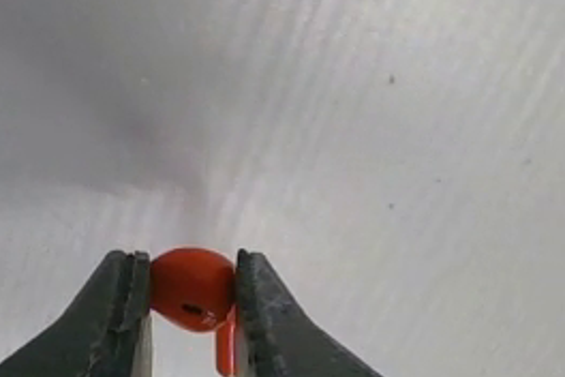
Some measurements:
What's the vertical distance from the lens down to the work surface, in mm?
151 mm

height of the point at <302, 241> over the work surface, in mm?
0 mm

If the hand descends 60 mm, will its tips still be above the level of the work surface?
no

